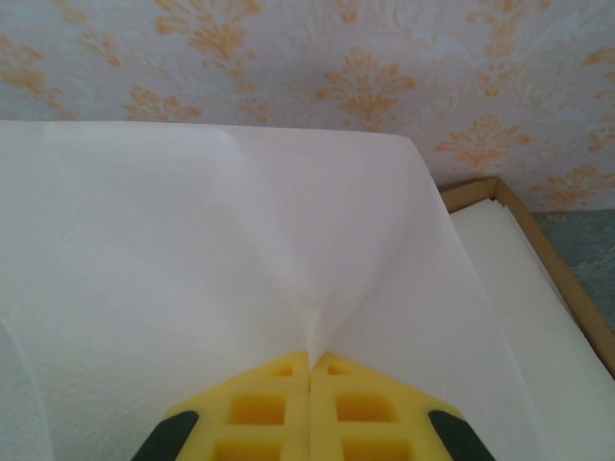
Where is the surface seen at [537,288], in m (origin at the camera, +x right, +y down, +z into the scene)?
(0.162, 0.044, 0.266)

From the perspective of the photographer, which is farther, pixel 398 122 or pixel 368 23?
pixel 398 122

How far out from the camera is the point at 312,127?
10.14 inches

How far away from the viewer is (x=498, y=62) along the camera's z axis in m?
0.197

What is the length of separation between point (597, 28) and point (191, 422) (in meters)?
0.230

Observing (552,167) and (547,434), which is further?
(552,167)

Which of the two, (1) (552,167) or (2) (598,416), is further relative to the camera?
(1) (552,167)

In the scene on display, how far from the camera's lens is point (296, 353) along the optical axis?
0.086 metres

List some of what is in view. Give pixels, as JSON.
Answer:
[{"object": "napkin", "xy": [241, 250]}]

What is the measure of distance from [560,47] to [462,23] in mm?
52

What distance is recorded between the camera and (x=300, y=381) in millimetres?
73

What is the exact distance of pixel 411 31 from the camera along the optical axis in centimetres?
18.6

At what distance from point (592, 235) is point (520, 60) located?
0.185m

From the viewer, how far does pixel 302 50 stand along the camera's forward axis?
203 mm

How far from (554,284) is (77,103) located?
358 millimetres

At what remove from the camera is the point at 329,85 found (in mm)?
223

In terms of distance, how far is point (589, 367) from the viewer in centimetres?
23.9

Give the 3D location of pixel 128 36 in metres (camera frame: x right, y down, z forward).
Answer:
(-0.100, -0.105, 0.204)
